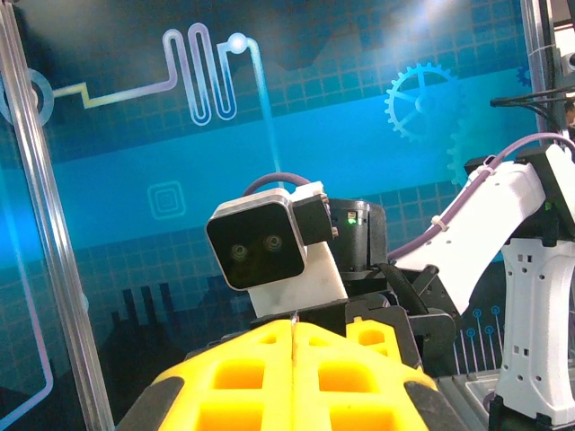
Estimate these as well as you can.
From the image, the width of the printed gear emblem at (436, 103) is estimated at 5.5 in.
